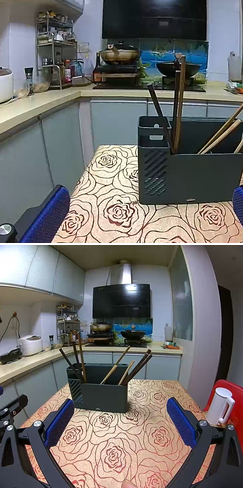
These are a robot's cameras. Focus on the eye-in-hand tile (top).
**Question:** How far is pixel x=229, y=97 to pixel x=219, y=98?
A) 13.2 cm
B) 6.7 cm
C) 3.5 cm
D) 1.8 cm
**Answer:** B

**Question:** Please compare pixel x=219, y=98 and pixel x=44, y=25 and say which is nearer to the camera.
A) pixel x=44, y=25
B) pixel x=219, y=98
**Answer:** B

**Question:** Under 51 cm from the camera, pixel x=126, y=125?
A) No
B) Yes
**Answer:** A

